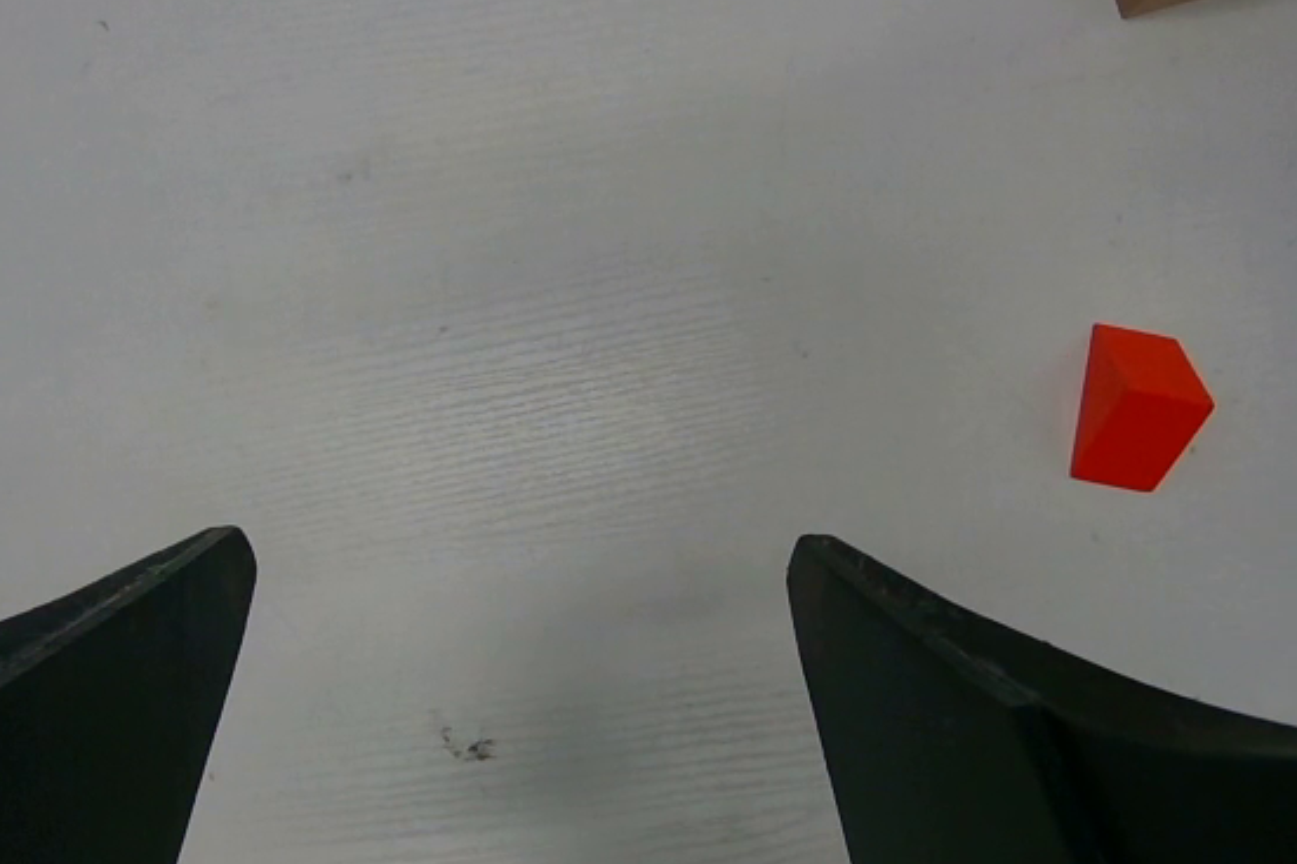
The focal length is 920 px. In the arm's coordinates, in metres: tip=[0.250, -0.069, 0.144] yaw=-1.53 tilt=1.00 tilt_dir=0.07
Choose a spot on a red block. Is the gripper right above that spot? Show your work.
Red block: pixel (1145, 403)
Spot straight below the gripper: (554, 556)
Error right in the image ≈ 0.165 m
Error up in the image ≈ 0.042 m
Image right, in the arm's axes = (cos(yaw), sin(yaw)) = (cos(-1.53), sin(-1.53)) = (0.041, -0.999)
Image up, in the arm's axes = (-sin(yaw), cos(yaw)) = (0.999, 0.041)
Move = error right × image right + error up × image up = 0.165 × (0.041, -0.999) + 0.042 × (0.999, 0.041) = (0.049, -0.163) m
Target = tip + move = (0.250, -0.069) + (0.049, -0.163) = (0.299, -0.232) m
Distance to move = √(0.049² + (-0.163)²) = 0.170 m
Lined up (within 0.02 m)? 0.170 ≥ 0.02, so no
